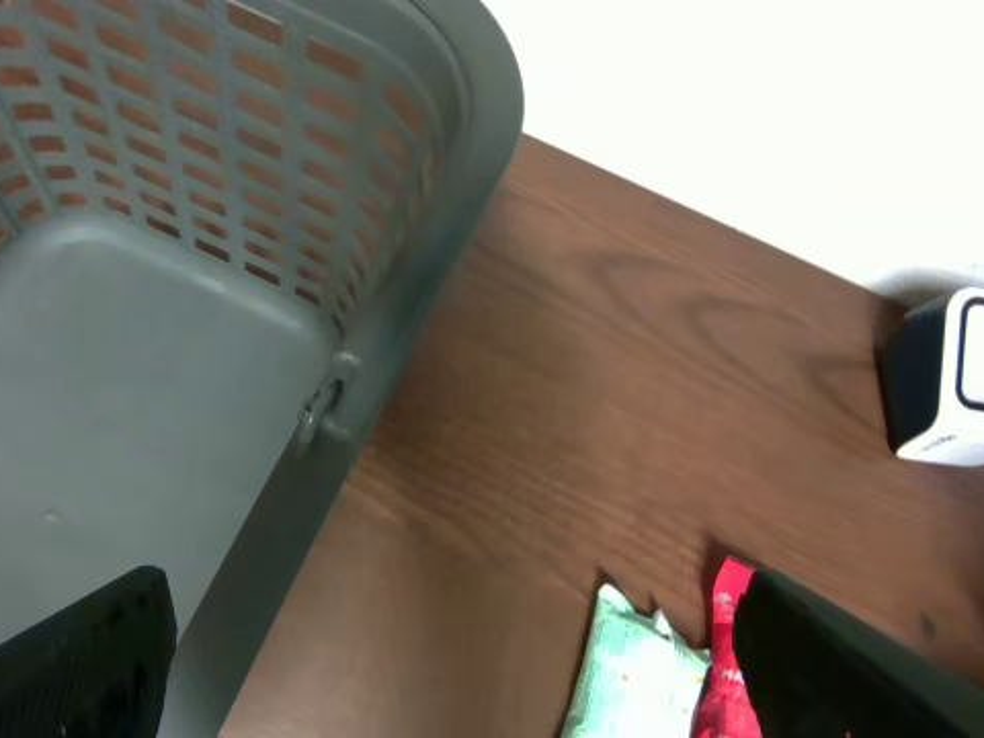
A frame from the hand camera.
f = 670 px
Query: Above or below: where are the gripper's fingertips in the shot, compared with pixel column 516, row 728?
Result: above
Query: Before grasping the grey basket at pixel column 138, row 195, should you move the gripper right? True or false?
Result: false
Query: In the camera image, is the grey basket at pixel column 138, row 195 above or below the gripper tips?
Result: above
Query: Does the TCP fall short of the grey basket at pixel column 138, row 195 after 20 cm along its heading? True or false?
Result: true
